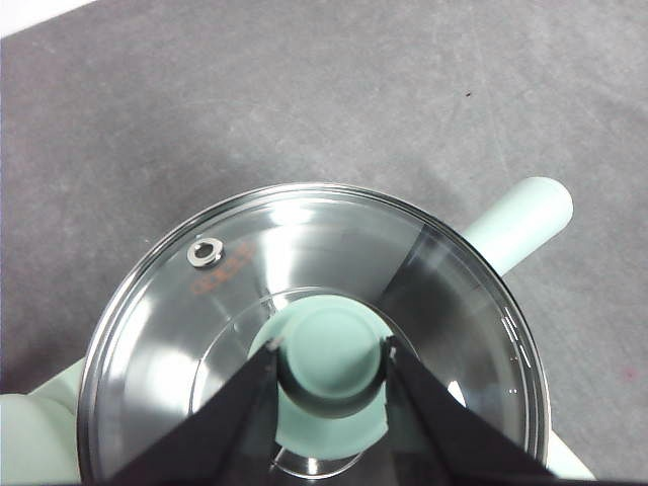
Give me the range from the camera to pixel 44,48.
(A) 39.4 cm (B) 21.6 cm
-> A
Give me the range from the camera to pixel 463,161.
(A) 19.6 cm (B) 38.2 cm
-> B
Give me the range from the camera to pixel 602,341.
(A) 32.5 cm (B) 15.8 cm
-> A
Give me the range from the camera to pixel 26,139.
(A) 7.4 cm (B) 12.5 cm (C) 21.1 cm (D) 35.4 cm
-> D
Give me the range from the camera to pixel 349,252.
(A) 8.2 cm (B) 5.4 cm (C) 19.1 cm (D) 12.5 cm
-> C
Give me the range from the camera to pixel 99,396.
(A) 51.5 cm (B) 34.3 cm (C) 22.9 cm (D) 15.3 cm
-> D
